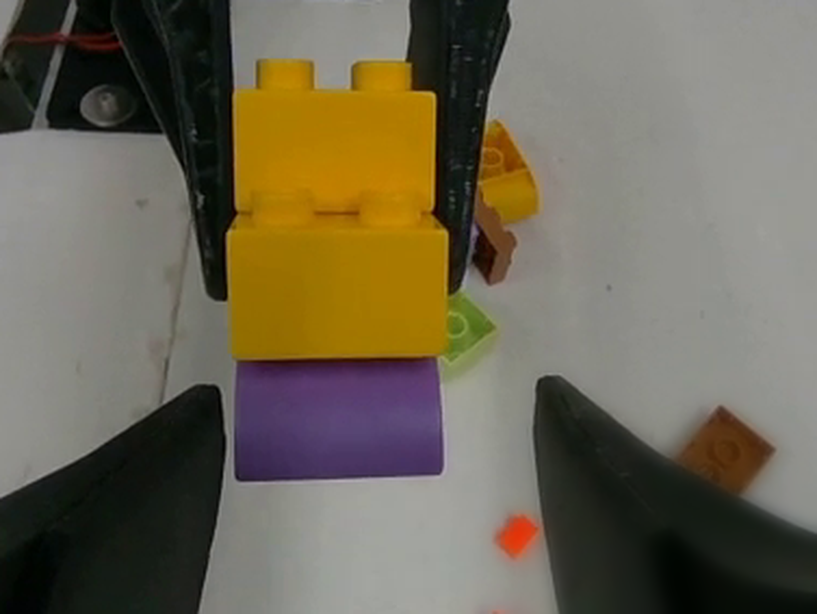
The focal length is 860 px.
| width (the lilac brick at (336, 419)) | 18 mm |
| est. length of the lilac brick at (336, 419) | 31 mm |
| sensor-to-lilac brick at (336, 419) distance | 130 mm |
